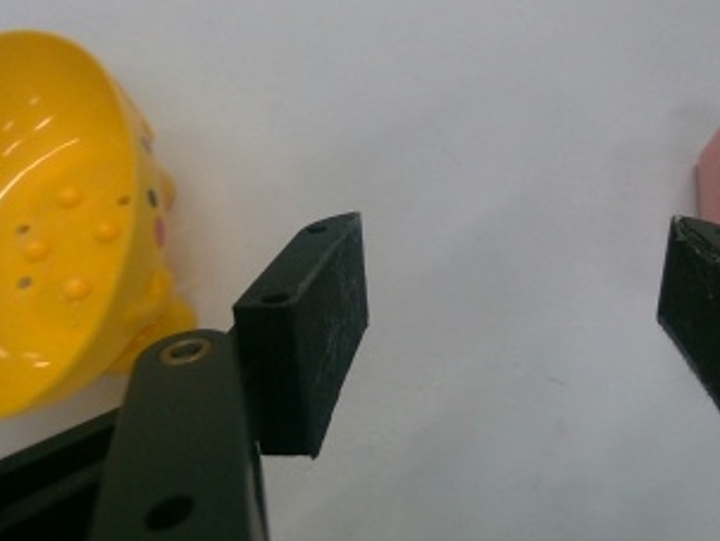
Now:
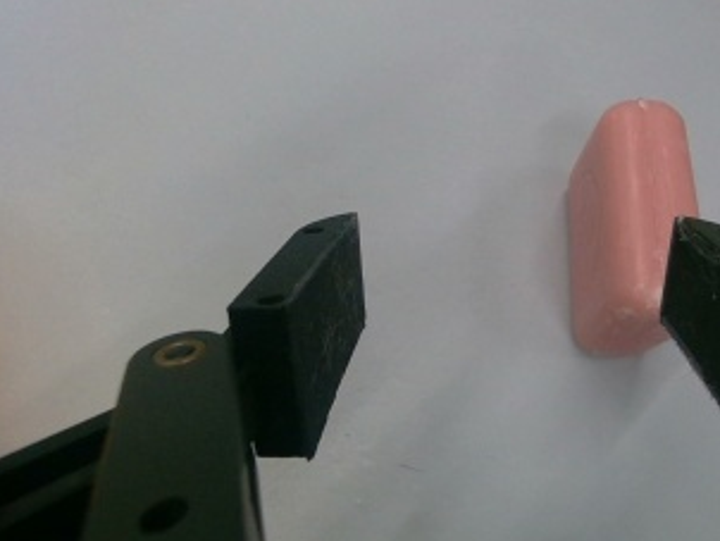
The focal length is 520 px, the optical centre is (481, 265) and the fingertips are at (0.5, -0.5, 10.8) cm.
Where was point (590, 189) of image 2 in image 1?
out of view
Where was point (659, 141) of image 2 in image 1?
out of view
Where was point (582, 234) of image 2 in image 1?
[719, 197]
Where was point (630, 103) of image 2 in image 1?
out of view
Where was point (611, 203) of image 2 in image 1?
out of view
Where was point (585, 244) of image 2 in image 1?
out of view
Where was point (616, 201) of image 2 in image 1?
out of view
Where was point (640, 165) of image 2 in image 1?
out of view
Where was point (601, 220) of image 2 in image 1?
out of view
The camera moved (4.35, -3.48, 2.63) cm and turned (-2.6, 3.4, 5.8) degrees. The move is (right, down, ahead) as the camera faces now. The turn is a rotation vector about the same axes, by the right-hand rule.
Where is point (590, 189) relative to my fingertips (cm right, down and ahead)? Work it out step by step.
In image 1: out of view, so can't triangulate
Estimated depth ≈ 18.0 cm
Right of the camera = (x - centre x) * depth / focal length = (590 - 481) * 18.0 / 520 = 3.8 cm
Down from the camera = (y - centre y) * depth / focal length = (189 - 265) * 18.0 / 520 = -2.6 cm
From the fingertips = (right, down, depth) - fingertips = (3.8, -2.6, 18.0) - (0.5, -0.5, 10.8) = (3.3, -2.1, 7.2) cm
Would closing now pinch that exact spot? no
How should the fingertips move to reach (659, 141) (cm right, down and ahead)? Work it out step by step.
In image 1: out of view, so can't triangulate
Estimated depth ≈ 16.5 cm
Right of the camera = (x - centre x) * depth / focal length = (659 - 481) * 16.5 / 520 = 5.6 cm
Down from the camera = (y - centre y) * depth / focal length = (141 - 265) * 16.5 / 520 = -3.9 cm
From the fingertips = (right, down, depth) - fingertips = (5.6, -3.9, 16.5) - (0.5, -0.5, 10.8) = (5.1, -3.4, 5.7) cm
Would closing now pinch that exact spot? no
